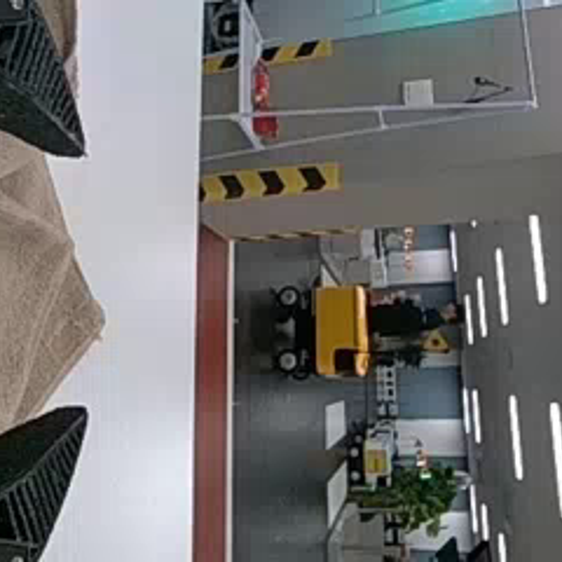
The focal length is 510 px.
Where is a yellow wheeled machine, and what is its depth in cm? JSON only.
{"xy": [329, 310], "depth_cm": 421.2}
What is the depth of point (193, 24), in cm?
65.9
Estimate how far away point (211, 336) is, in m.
2.824
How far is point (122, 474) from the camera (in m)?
0.437
